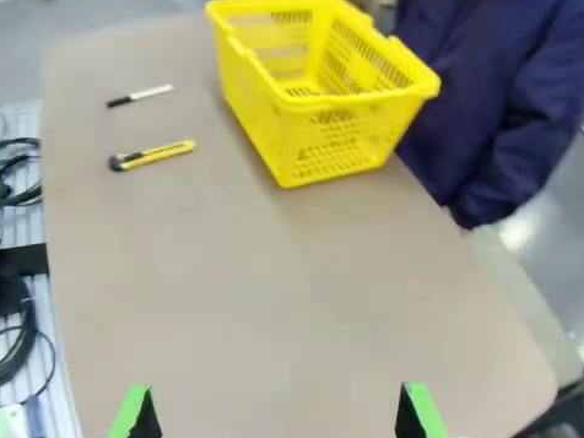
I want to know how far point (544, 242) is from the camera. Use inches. Point (544, 242) sits 78.4 in from the camera.
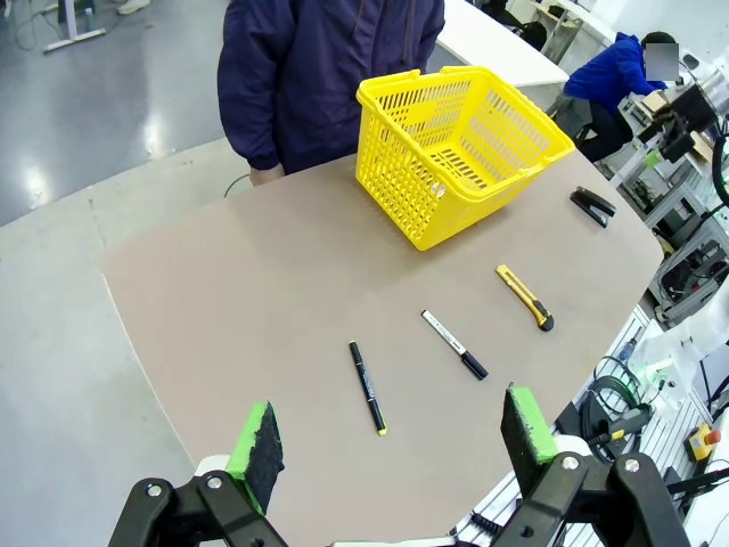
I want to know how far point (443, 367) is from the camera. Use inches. Point (443, 367) sits 23.1 in from the camera.
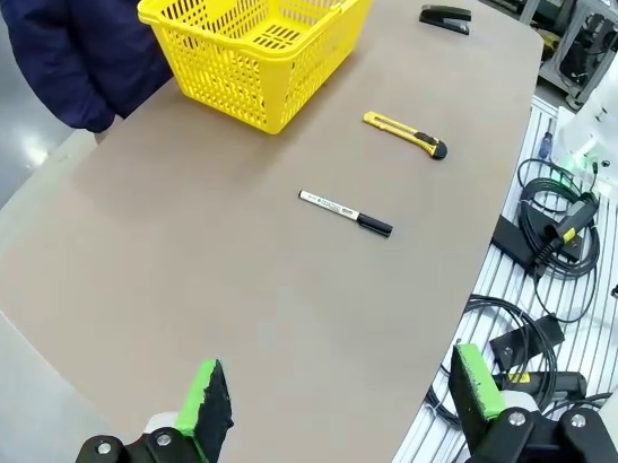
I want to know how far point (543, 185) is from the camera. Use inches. Point (543, 185) sits 31.1 in from the camera.
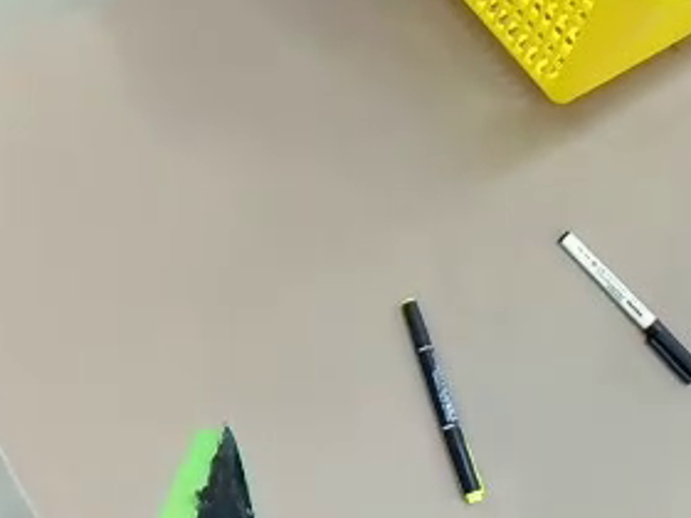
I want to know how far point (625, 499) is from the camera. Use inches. Point (625, 499) sits 21.3 in from the camera.
